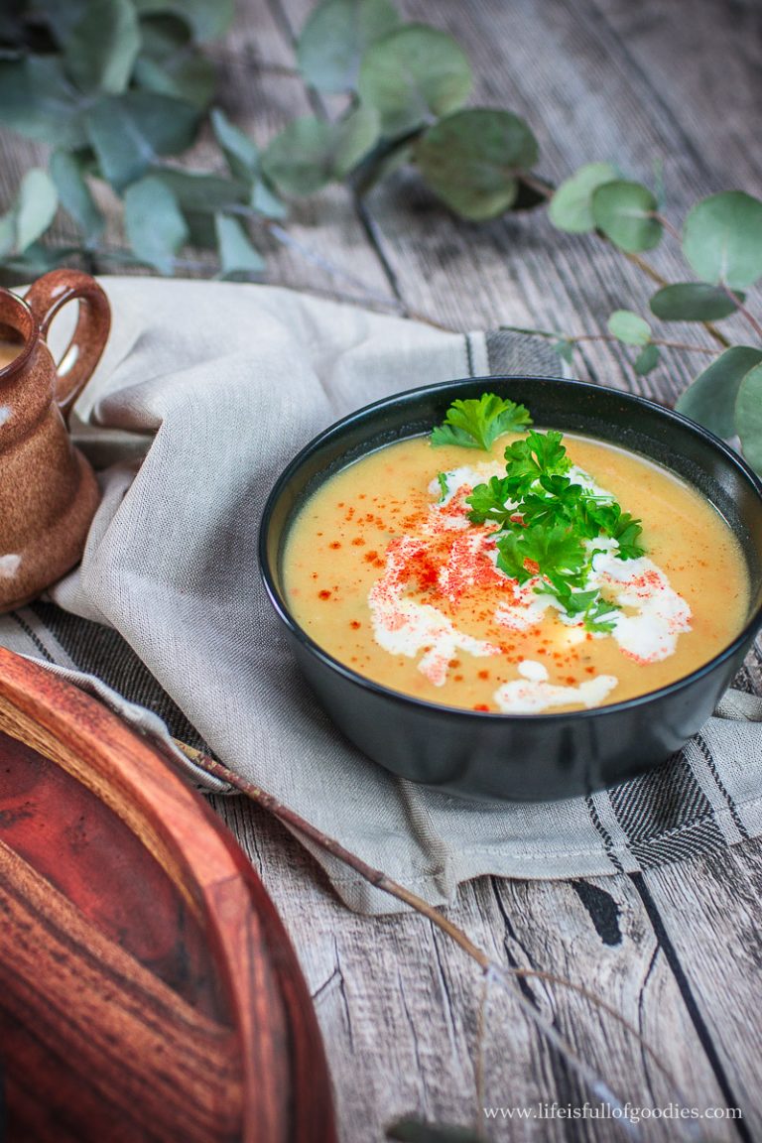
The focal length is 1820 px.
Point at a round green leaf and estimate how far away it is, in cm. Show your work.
Location: (476, 160)
Opposite edges: (424, 179), (535, 138)
Size in pixels = √((535 − 424)² + (179 − 138)²) = 118 px
Physical size ≈ 4.6 cm
Depth = focal length × physical size / size in pixels = 1820 × 4.6 / 118 = 70.9 cm
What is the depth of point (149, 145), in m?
0.73
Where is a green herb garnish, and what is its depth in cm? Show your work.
Location: (541, 510)
Opposite edges: (465, 403), (613, 624)
Size in pixels = √((613 − 465)² + (624 − 403)²) = 266 px
Physical size ≈ 7.8 cm
Depth = focal length × physical size / size in pixels = 1820 × 7.8 / 266 = 53.4 cm
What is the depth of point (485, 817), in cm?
50.8
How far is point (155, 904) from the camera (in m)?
0.47
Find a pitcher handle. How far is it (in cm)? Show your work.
Location: (83, 331)
Opposite edges: (66, 270), (67, 422)
Size in pixels = √((67 − 66)² + (422 − 270)²) = 152 px
Physical size ≈ 4.8 cm
Depth = focal length × physical size / size in pixels = 1820 × 4.8 / 152 = 57.5 cm
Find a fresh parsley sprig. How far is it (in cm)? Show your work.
Location: (480, 422)
Opposite edges: (431, 435), (528, 411)
Size in pixels = √((528 − 431)² + (435 − 411)²) = 100 px
Physical size ≈ 3.1 cm
Depth = focal length × physical size / size in pixels = 1820 × 3.1 / 100 = 56.4 cm
